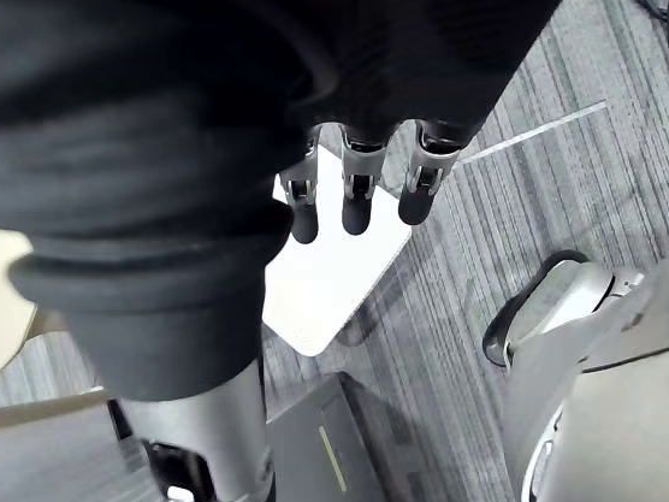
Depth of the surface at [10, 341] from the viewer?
0.332 m
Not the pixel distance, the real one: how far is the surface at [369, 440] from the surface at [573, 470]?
0.586 m
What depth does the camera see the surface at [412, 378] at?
0.620 m
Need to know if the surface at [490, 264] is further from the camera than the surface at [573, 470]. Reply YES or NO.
YES
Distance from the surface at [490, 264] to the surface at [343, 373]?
0.322 m
